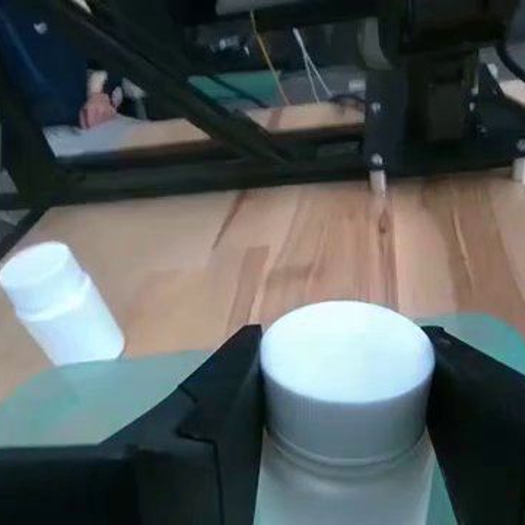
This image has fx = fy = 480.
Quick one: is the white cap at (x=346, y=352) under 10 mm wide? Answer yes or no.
No
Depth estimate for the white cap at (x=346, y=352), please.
Roughly 91 mm
